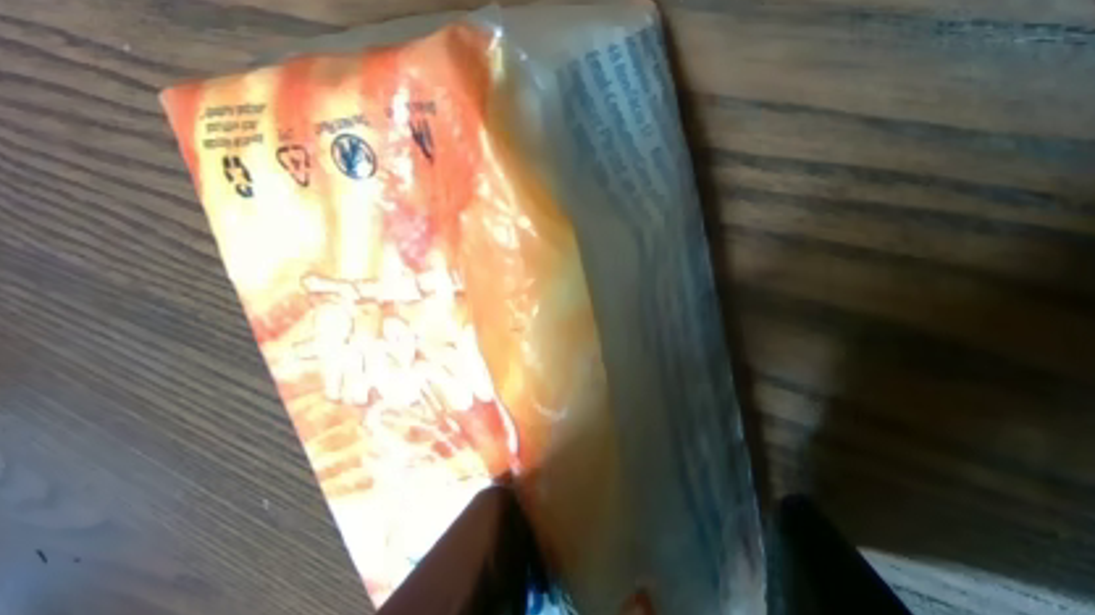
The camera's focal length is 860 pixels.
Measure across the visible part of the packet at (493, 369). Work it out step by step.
Actual span ≈ 5.1 cm
Edge pixels: (290, 414), (719, 321)
Span in the image = √((719 - 290)² + (414 - 321)²) = 439 px
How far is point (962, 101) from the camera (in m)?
0.07
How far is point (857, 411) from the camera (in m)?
0.09
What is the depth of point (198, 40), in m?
0.13
